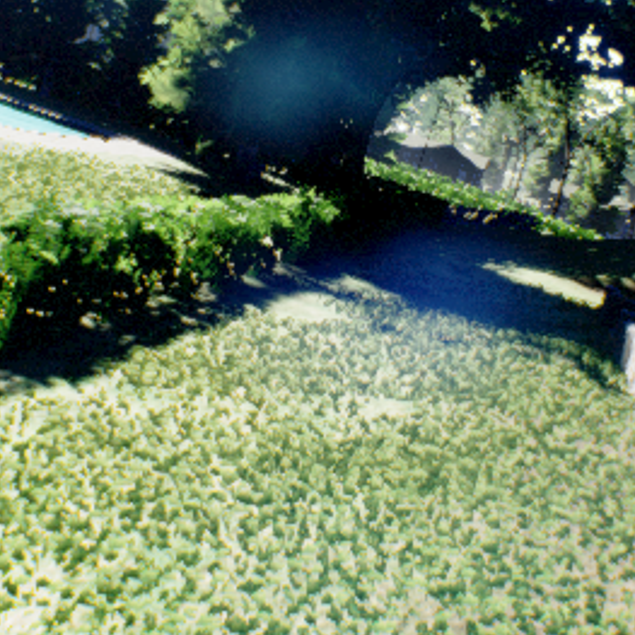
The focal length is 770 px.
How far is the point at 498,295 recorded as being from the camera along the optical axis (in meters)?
25.6

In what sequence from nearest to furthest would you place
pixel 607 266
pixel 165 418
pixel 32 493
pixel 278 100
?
pixel 32 493 < pixel 165 418 < pixel 278 100 < pixel 607 266

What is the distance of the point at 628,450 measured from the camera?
1133cm

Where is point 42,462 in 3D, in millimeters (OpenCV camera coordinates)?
(-2536, 1262, 7601)

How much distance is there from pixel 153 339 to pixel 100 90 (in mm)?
40405

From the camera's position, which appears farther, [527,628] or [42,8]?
[42,8]

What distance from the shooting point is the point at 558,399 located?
12444mm

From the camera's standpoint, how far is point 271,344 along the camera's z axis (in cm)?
1332

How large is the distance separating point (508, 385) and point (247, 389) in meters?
4.64

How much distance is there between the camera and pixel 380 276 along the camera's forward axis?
24288mm

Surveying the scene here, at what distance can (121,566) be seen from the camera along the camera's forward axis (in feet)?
20.6

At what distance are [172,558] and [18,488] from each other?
5.35 ft

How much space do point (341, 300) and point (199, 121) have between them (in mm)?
18585

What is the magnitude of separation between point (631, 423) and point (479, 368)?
2.52 m

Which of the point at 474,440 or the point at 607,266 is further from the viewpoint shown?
the point at 607,266

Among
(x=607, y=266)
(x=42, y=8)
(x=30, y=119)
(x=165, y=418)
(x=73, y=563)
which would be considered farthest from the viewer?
(x=42, y=8)

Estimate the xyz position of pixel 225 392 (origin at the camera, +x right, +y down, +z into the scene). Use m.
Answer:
(-1.17, 0.88, 10.38)

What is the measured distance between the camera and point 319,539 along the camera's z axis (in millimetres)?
7015

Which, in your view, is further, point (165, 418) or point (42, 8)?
point (42, 8)

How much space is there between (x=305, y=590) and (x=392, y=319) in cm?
1098

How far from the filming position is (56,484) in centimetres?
721

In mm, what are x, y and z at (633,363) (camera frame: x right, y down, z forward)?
(6436, 823, 15805)

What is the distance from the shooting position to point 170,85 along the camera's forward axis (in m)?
35.0
